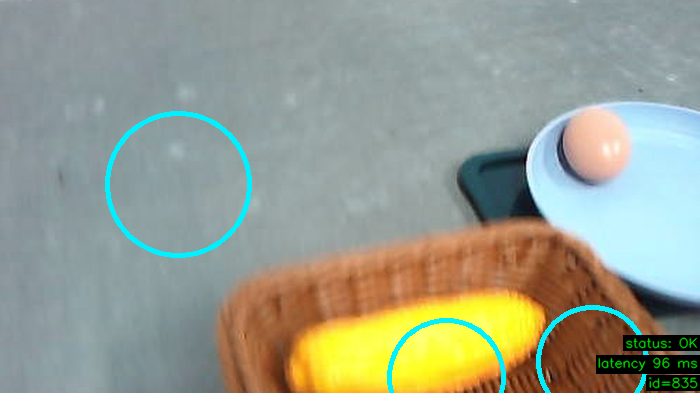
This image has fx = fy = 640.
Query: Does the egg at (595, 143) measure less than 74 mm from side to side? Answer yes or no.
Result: Yes.
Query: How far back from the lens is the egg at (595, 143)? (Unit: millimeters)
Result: 450 mm.
